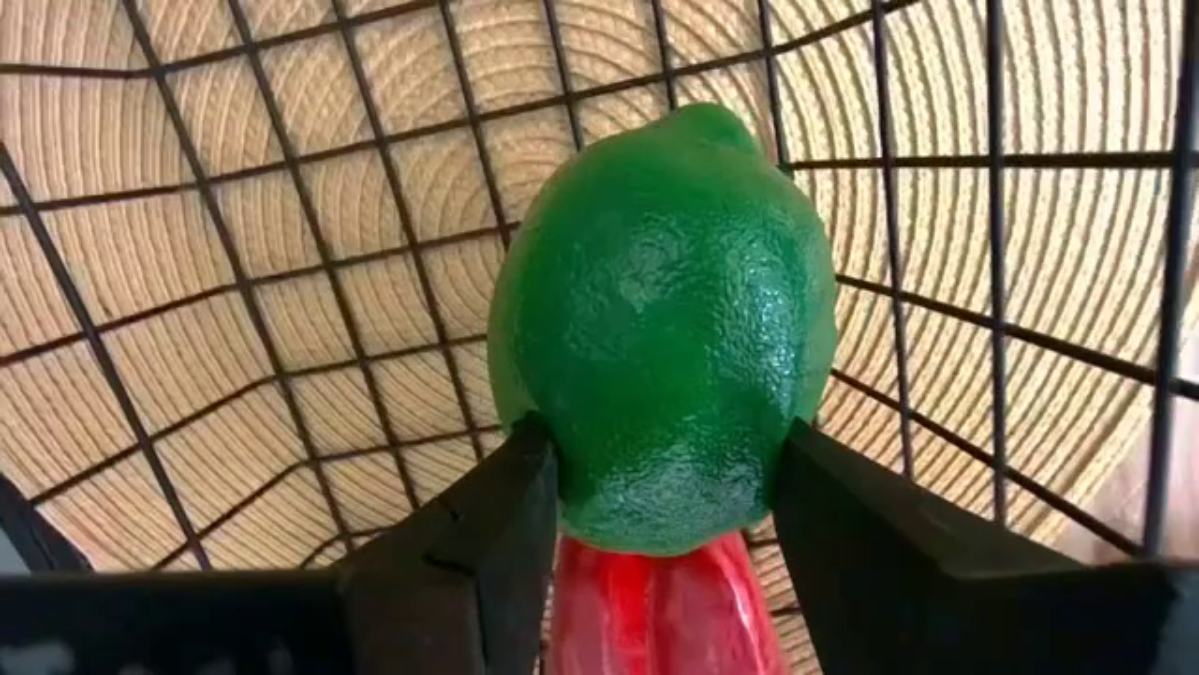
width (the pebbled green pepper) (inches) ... 2.4
